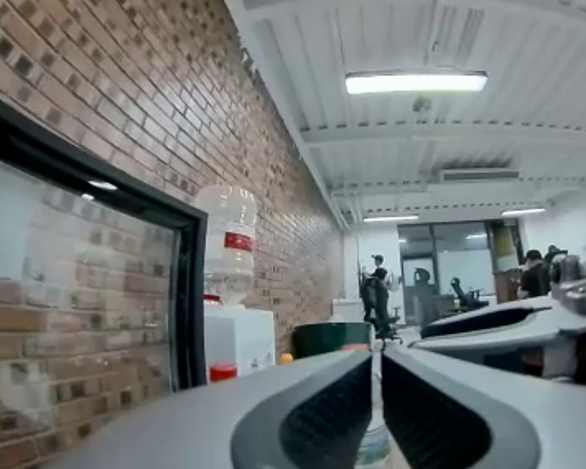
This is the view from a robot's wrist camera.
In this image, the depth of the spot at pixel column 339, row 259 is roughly 429 cm.
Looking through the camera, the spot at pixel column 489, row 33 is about 127 cm away.
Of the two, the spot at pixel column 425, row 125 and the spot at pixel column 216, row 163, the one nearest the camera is the spot at pixel column 216, row 163.
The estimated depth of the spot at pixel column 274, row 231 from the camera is 200 cm.
